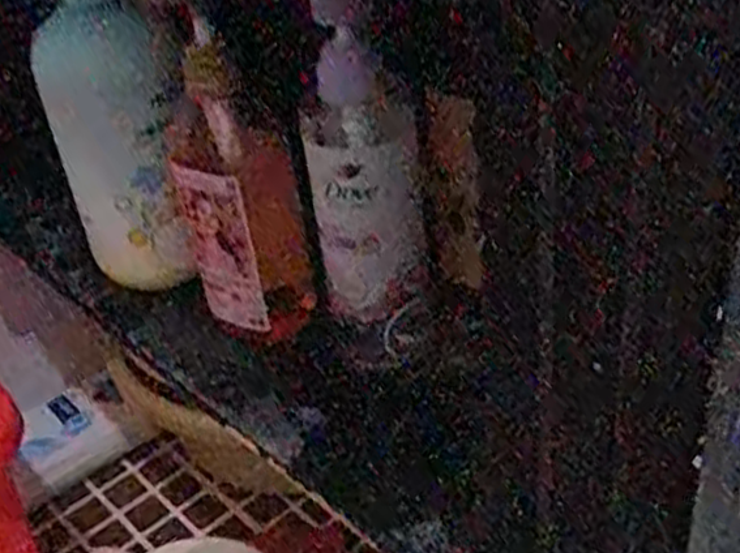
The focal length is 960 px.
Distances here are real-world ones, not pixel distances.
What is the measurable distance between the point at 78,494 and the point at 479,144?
670 mm

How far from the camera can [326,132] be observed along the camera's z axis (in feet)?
1.772

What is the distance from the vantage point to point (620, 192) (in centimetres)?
65.0

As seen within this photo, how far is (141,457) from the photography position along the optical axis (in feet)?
3.322

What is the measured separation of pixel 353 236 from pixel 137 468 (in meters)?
0.576

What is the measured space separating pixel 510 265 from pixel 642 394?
177 millimetres

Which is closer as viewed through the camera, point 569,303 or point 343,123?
point 343,123

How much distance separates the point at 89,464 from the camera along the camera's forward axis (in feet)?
3.332

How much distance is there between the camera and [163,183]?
0.632 metres

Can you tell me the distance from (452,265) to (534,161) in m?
0.084

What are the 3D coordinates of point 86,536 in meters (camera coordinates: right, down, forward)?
(-0.301, 0.277, 1.023)

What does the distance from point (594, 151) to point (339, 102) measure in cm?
19.9

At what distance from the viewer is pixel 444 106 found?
0.531 m

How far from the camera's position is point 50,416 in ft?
3.389

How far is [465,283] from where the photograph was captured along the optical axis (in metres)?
0.625

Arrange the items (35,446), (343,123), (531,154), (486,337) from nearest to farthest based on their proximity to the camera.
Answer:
(343,123), (531,154), (486,337), (35,446)

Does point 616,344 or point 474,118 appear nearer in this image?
point 474,118

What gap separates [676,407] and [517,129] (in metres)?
0.286

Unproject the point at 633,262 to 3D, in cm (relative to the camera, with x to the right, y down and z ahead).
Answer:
(18.9, -1.0, 67.8)

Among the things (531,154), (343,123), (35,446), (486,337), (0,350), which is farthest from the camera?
(35,446)

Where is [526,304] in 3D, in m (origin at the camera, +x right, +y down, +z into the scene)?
(0.110, 0.020, 0.667)

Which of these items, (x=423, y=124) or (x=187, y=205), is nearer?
(x=423, y=124)

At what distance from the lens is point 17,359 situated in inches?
35.89
